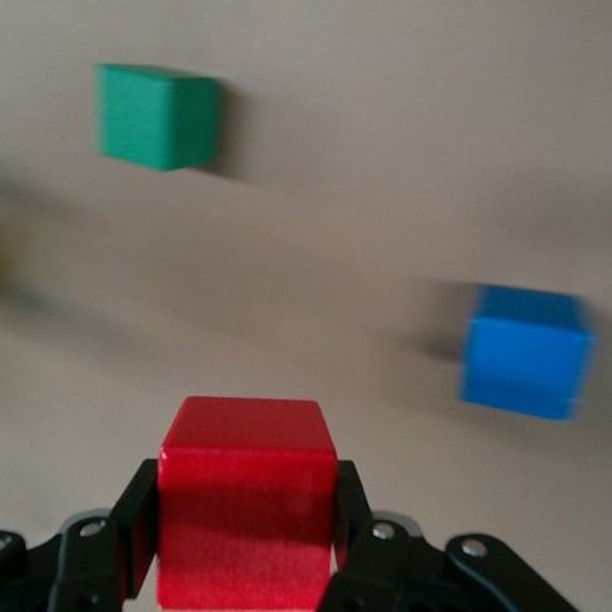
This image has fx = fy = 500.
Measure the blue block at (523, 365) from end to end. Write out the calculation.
Physical span: about 6.3 cm
Endpoints: (514, 411), (539, 293)
Span in the image = sqrt((539 - 514)^2 + (411 - 293)^2) = 121 px
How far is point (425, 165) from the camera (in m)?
0.26
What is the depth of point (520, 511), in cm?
32.0
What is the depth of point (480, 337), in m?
0.24
